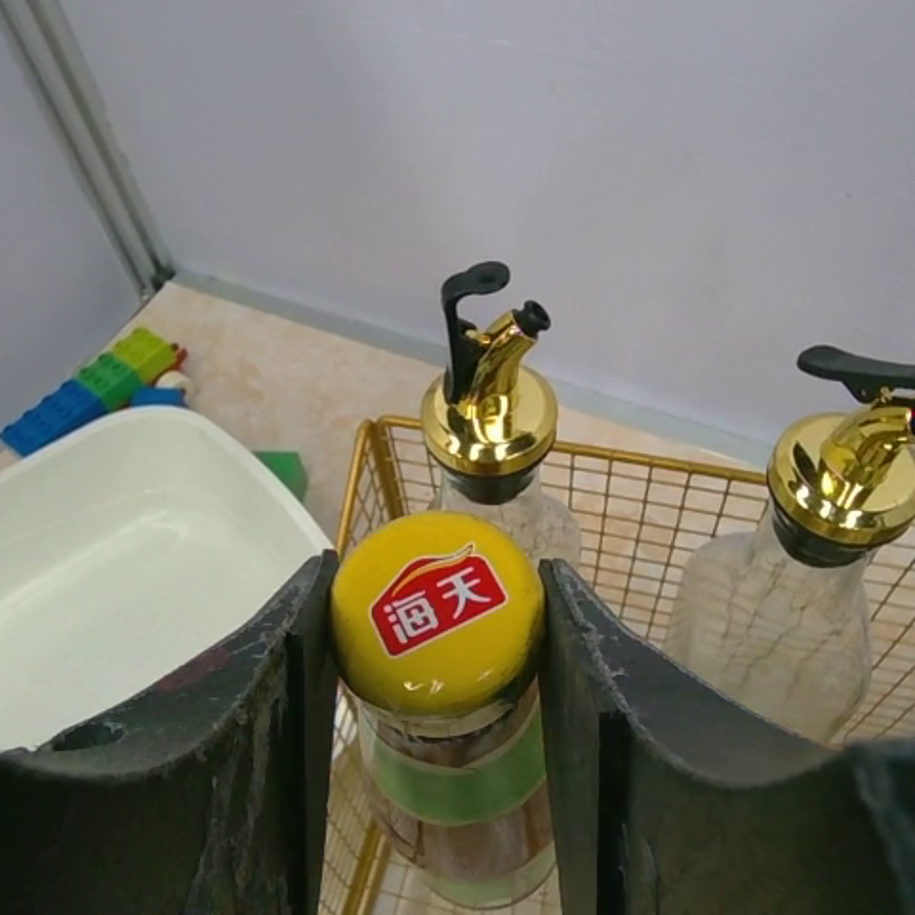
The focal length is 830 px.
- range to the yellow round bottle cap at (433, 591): 12 centimeters
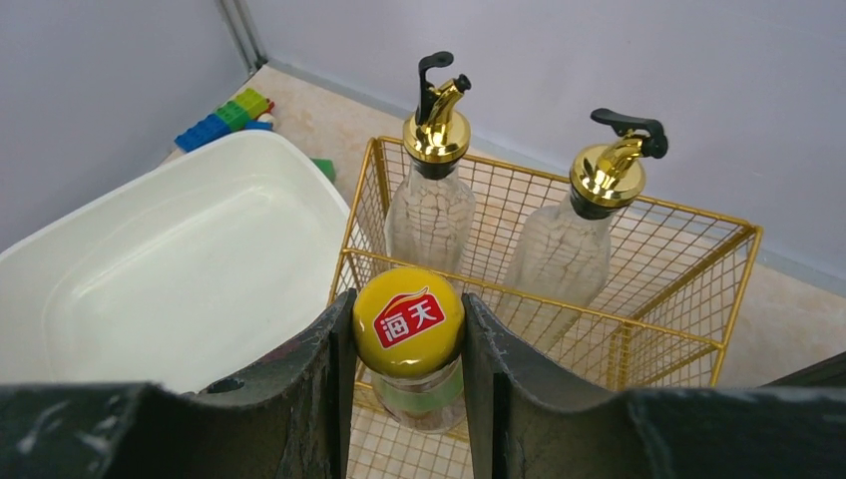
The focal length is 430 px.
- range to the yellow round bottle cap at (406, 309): 12 centimeters
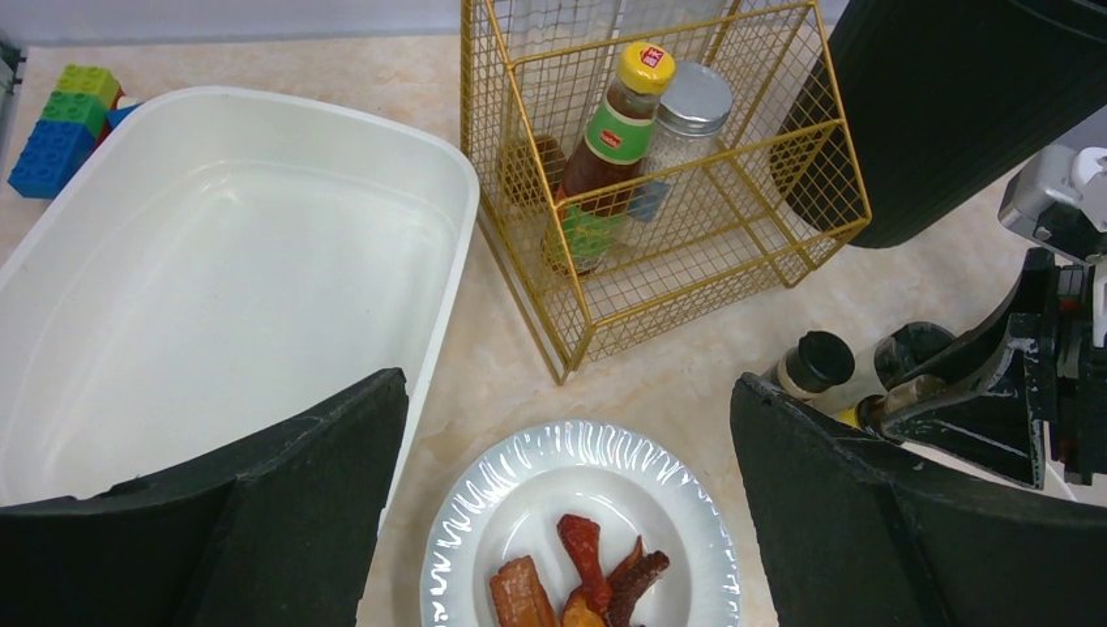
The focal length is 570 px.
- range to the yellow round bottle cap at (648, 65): 31 centimeters
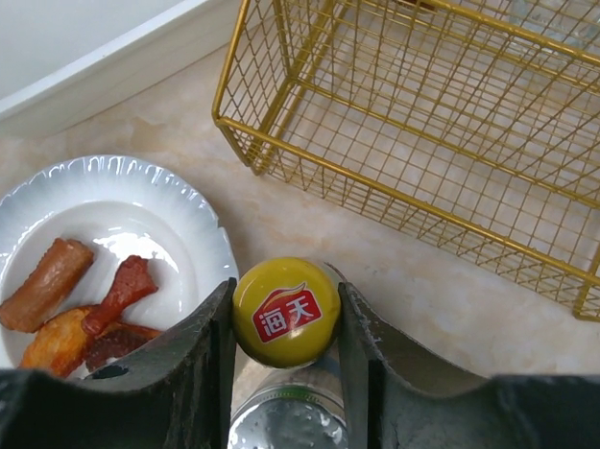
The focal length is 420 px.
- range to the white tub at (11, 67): 35 centimeters
